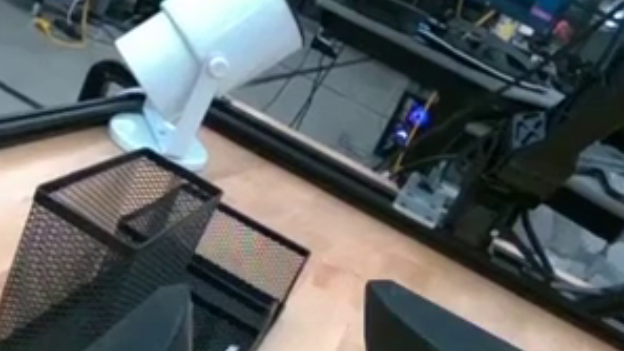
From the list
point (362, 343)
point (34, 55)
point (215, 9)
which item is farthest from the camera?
point (34, 55)

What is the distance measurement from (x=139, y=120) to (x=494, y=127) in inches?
14.11

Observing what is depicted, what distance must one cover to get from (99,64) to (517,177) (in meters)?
0.449

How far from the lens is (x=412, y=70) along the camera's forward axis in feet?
4.253

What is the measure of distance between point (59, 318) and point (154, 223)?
9.6 cm

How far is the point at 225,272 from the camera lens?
0.446 m

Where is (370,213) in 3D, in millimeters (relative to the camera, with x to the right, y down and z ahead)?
(60, 41, 751)

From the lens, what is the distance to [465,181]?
0.747m

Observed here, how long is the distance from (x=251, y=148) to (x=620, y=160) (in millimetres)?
900

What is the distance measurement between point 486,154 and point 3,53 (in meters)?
2.801

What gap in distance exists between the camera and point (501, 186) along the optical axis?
730 millimetres

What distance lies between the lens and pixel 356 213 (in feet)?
2.405

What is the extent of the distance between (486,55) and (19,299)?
119.9 centimetres

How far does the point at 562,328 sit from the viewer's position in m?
0.693

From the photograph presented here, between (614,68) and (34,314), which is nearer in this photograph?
(34,314)

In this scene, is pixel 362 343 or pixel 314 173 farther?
pixel 314 173

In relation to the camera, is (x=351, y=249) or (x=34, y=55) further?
(x=34, y=55)

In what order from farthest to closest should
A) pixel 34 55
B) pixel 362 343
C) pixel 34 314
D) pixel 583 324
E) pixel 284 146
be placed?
pixel 34 55
pixel 284 146
pixel 583 324
pixel 362 343
pixel 34 314

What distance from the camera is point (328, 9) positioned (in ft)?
4.669

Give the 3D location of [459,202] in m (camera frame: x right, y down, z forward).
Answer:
(0.150, 0.029, 0.746)

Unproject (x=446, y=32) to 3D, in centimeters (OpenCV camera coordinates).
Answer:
(26.1, -28.5, 141.6)

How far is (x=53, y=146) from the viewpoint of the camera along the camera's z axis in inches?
21.45

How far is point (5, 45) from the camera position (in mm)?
3066
